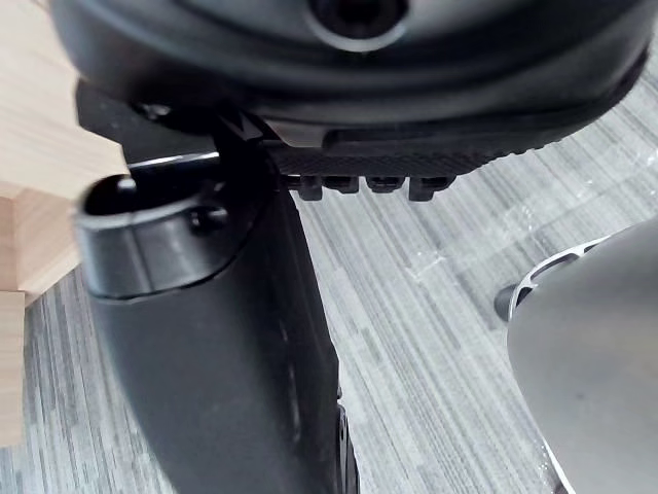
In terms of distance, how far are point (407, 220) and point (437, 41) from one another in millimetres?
582

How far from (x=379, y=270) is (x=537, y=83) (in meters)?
0.574

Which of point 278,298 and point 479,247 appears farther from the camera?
point 479,247

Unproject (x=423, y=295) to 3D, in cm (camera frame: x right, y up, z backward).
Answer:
(16.6, -8.1, -57.6)

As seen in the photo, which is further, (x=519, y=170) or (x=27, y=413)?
(x=27, y=413)

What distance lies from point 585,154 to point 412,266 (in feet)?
1.099

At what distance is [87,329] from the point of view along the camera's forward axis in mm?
930

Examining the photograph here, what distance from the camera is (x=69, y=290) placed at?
99.9cm

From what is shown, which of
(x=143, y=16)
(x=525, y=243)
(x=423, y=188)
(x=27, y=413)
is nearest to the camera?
(x=143, y=16)

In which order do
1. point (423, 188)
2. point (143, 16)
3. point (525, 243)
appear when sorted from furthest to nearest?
point (525, 243) → point (423, 188) → point (143, 16)

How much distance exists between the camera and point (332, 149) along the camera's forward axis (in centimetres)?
6.4

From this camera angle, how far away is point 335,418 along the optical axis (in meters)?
0.074

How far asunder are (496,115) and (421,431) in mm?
604

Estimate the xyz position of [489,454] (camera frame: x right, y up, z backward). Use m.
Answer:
(0.251, -0.324, -0.496)

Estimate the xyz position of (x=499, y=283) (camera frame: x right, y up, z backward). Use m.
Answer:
(0.283, -0.053, -0.529)

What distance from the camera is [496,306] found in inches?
20.71

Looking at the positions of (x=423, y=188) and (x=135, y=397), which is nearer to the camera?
(x=135, y=397)

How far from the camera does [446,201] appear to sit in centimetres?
58.5

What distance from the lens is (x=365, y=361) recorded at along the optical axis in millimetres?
597

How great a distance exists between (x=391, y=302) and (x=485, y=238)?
0.674 feet

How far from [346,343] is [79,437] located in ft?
2.809

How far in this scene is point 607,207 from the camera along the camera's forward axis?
48.5 cm

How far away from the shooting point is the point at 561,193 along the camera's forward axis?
0.512m
